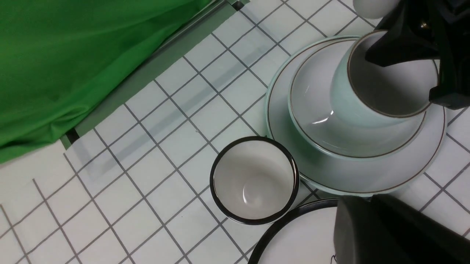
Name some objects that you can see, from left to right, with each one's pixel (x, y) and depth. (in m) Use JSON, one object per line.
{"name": "green cloth", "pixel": [59, 59], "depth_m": 0.371}
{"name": "white cup with black rim", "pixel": [254, 180], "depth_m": 0.344}
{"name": "white plate with black rim", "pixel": [304, 235], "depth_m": 0.322}
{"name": "white plate with black rim", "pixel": [329, 174], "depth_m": 0.333}

